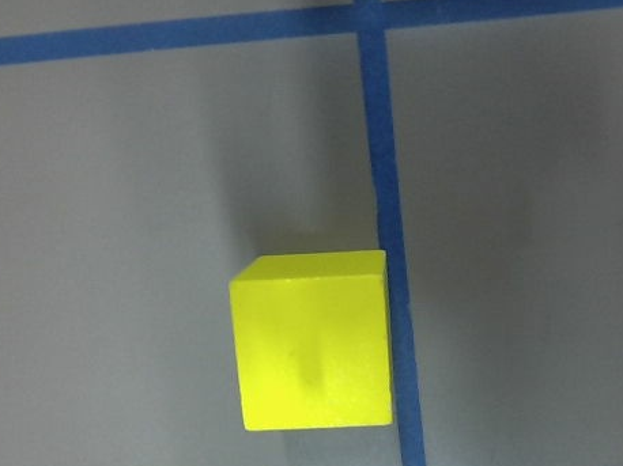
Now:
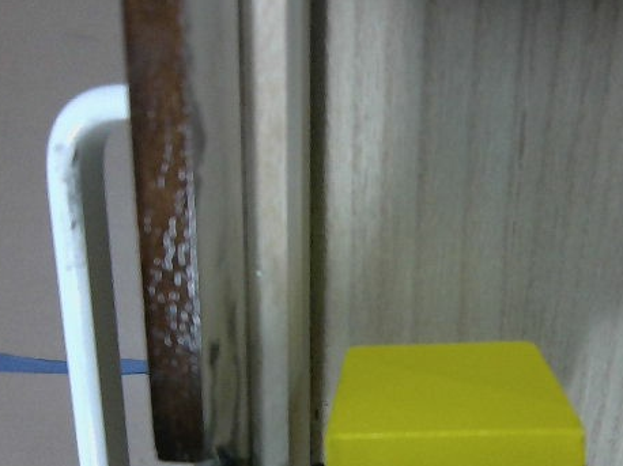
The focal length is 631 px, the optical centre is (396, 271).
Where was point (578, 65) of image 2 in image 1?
out of view
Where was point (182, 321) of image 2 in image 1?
out of view
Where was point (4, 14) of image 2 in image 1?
[549, 212]
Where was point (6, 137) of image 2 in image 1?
[544, 340]
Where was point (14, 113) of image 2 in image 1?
[554, 313]
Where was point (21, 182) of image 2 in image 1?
[557, 385]
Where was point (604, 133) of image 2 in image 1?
out of view
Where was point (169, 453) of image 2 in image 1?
moved
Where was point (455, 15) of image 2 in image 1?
out of view
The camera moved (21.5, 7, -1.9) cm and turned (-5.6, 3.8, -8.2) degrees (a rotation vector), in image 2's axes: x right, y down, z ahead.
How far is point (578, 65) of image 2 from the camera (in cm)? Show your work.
In image 1: out of view, so can't triangulate
Depth by eye: about 16.2 cm
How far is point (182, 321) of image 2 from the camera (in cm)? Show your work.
In image 1: out of view, so can't triangulate
Depth by eye: about 10.6 cm
